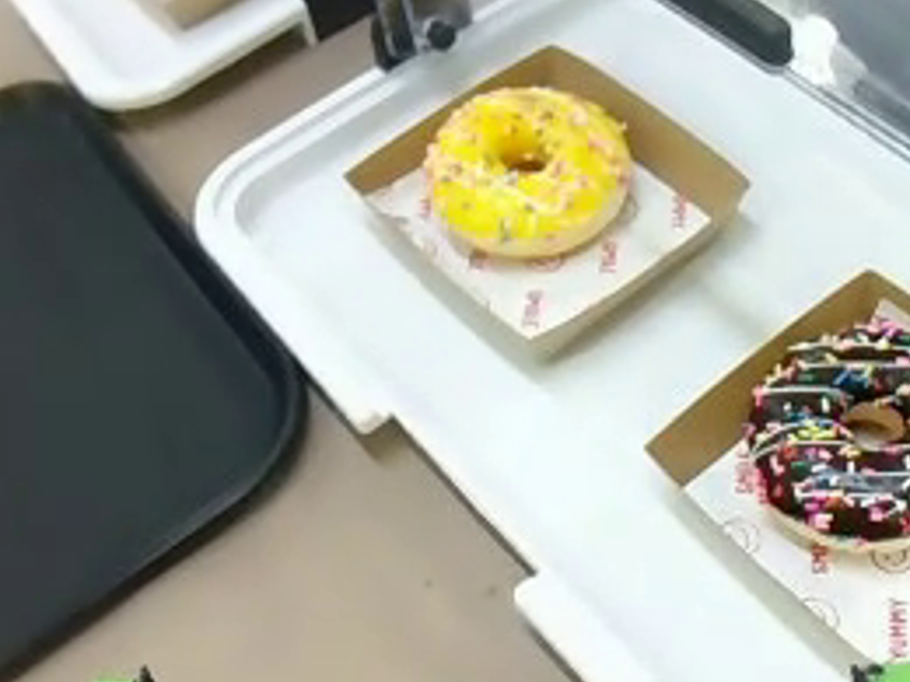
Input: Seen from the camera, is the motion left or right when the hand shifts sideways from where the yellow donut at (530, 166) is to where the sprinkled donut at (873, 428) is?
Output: right
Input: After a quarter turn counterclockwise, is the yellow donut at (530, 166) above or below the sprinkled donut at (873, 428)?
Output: below
